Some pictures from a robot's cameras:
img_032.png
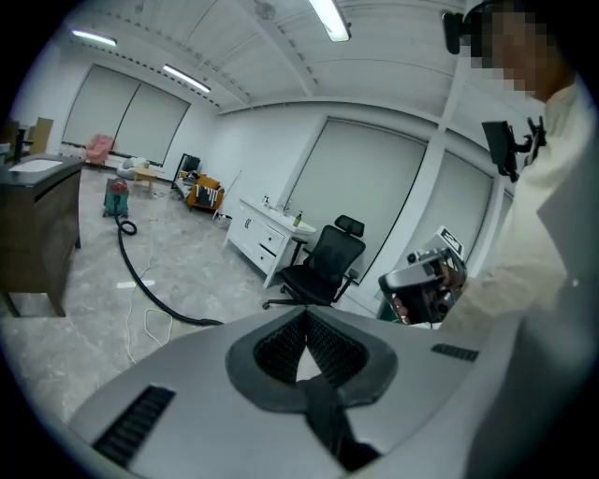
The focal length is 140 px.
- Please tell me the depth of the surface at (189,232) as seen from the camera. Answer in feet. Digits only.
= 5.8
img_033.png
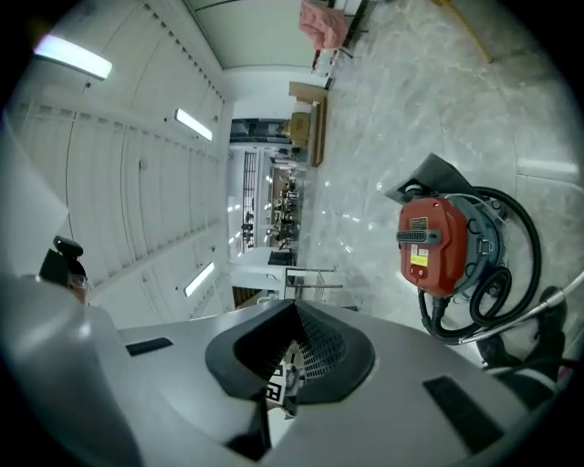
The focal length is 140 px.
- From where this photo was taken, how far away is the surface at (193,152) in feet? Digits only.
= 7.2
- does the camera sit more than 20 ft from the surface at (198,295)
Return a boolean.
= False
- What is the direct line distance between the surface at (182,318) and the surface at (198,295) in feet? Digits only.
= 2.4
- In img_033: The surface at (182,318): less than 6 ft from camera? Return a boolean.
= False
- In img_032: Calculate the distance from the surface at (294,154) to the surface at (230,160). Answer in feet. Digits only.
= 5.8
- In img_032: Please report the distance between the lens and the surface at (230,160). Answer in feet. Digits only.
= 9.1
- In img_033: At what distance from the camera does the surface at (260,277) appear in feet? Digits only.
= 15.6
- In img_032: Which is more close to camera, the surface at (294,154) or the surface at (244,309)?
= surface at (244,309)
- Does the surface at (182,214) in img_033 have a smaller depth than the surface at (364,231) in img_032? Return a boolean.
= False
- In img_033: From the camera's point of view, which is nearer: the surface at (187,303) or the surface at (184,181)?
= surface at (184,181)
